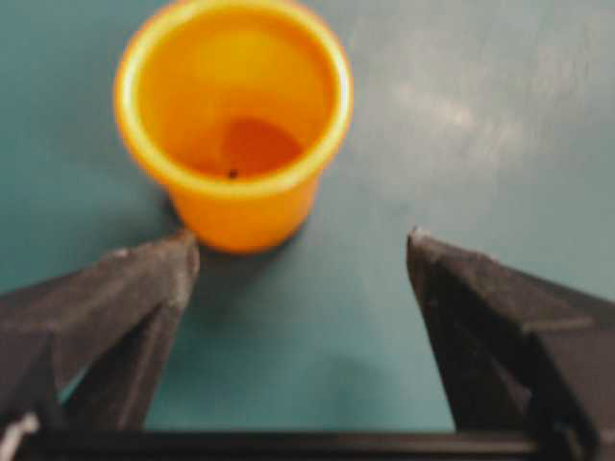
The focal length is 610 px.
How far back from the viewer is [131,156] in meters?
0.227

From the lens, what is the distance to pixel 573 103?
240 millimetres

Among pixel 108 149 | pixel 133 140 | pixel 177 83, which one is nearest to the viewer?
pixel 133 140

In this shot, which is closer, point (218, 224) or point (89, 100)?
point (218, 224)

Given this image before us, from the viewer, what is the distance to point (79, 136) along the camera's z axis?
0.229 meters

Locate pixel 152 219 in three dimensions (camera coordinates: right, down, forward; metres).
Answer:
(-0.052, -0.003, 0.219)

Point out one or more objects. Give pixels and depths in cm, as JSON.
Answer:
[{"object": "cup", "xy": [249, 207], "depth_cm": 16.7}]

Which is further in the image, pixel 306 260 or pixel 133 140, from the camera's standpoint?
pixel 306 260

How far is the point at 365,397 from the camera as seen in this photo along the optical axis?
0.200 meters

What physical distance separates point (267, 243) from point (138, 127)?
2.55 inches

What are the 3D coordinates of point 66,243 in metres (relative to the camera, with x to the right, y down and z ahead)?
(-0.081, 0.006, 0.215)

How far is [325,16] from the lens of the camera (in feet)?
0.820

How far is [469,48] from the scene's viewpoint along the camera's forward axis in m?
0.247

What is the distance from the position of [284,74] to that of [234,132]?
34 millimetres

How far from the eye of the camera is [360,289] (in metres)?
0.213

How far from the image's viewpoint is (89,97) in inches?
9.23
